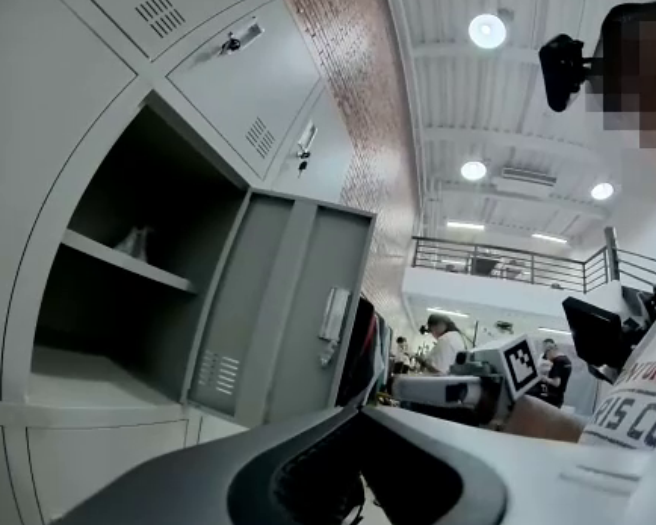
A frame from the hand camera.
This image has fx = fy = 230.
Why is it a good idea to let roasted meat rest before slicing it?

Resting helps the meat keep more of its juices when it is cut.

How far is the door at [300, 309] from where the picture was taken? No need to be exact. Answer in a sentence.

It's about 15 inches away.

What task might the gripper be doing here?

Probably using or opening a locker

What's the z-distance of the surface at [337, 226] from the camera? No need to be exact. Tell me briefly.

17 inches.

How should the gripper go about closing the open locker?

Push the door gently until shut

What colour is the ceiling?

White

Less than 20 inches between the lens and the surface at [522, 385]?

Yes.

